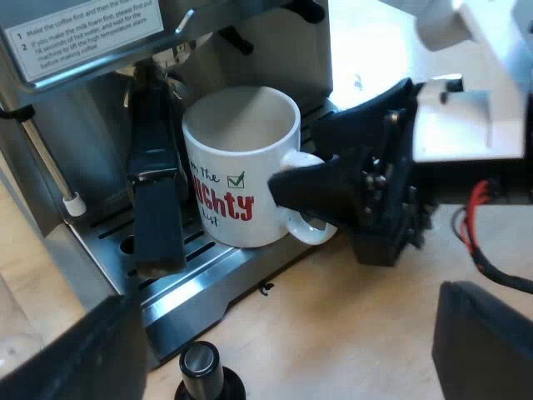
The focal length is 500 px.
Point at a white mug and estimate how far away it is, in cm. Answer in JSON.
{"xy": [241, 154], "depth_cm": 31.4}
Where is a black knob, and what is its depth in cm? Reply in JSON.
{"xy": [200, 367], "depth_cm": 30.4}
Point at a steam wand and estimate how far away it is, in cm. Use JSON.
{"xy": [50, 167], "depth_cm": 34.5}
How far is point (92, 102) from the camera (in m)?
0.353
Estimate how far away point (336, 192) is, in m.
0.264
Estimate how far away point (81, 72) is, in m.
0.231
